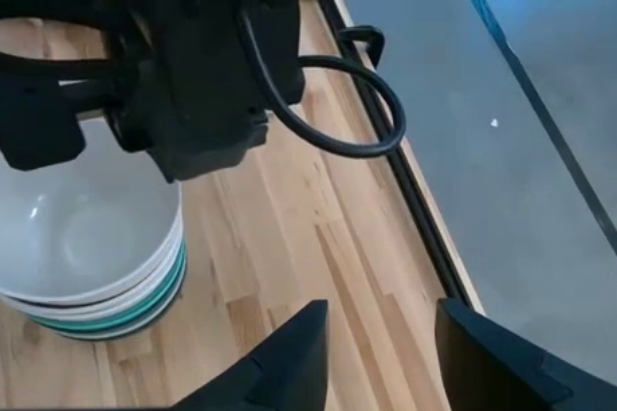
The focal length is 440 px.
How far forward, along the gripper's axis, is the white bowl at (59, 229) from the tips of the jaws?

~10.3 inches.

Is the white bowl at (59, 229) sitting left or right of the fingertips?

Left.

